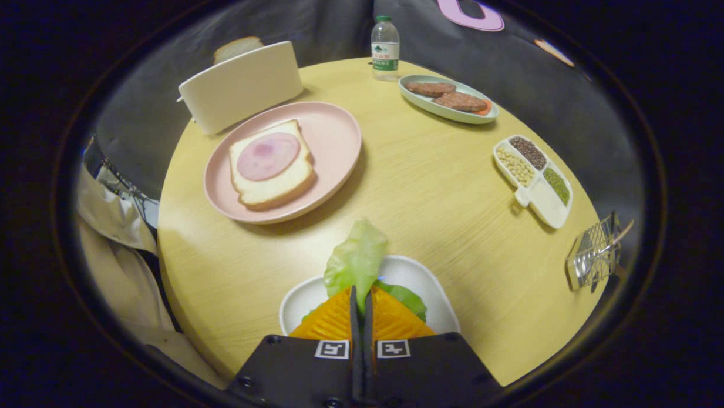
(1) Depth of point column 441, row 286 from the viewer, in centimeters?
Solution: Approximately 14.2 cm
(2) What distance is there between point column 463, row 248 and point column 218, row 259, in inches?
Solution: Approximately 10.3 in
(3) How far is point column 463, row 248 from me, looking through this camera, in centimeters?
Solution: Approximately 16.5 cm
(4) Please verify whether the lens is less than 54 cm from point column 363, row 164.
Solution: Yes
